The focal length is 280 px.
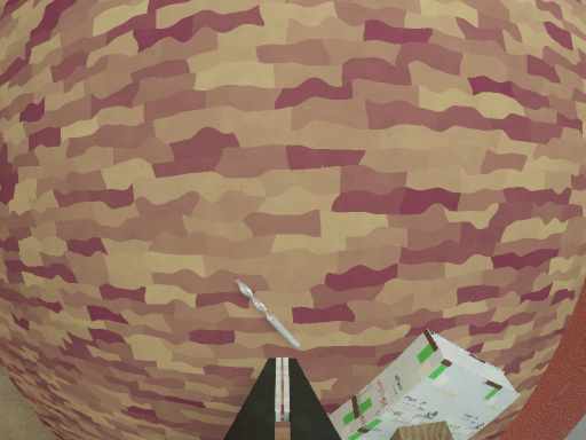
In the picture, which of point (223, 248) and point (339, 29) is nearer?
point (339, 29)

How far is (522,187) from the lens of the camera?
15.2 centimetres

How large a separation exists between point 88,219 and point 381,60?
21.9cm

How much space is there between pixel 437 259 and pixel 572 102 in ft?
0.594

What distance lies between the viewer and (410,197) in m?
0.157

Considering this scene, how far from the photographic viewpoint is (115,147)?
15.1 cm

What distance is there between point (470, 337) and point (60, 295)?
360 millimetres

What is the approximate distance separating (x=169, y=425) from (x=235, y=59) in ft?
1.130

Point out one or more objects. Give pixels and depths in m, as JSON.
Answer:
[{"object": "book", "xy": [427, 393], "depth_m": 0.158}]

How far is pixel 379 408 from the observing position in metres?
0.169

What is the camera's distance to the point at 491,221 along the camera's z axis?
0.522ft

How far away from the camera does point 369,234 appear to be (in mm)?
163

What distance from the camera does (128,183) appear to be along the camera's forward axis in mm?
158

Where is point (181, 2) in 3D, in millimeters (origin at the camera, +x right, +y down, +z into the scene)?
(-68, -132, 126)

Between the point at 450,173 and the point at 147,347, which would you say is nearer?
the point at 450,173

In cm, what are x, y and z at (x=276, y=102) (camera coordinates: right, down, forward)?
(-0.9, -6.4, 14.4)

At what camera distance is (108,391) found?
0.721 feet

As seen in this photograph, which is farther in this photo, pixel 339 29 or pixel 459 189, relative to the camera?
pixel 459 189
